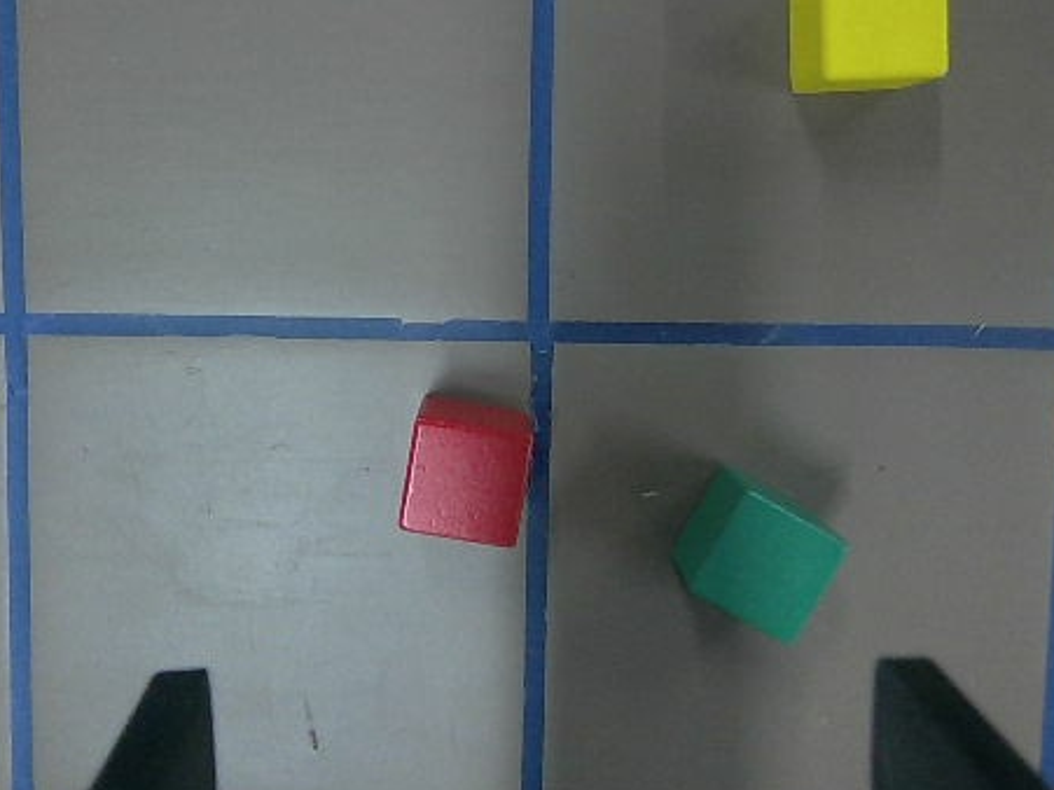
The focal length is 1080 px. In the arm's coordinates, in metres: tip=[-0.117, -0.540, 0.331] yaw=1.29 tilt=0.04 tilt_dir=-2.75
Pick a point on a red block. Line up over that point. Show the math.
Red block: at (473, 447)
Spot straight below the gripper: (498, 372)
Offset right in the image ≈ -0.011 m
Offset up in the image ≈ -0.023 m
Image right, in the arm's axes = (cos(yaw), sin(yaw)) = (cos(1.29), sin(1.29)) = (0.277, 0.961)
Image up, in the arm's axes = (-sin(yaw), cos(yaw)) = (-0.961, 0.277)
Move = offset right × image right + offset up × image up = -0.011 × (0.277, 0.961) + (-0.023) × (-0.961, 0.277) = (0.019, -0.017) m
Goal = tip + move = (-0.117, -0.540) + (0.019, -0.017) = (-0.098, -0.557) m
Distance to move = √(0.019² + (-0.017)²) = 0.025 m
Lined up to begin with (within 0.02 m)? 0.025 ≥ 0.02, so no
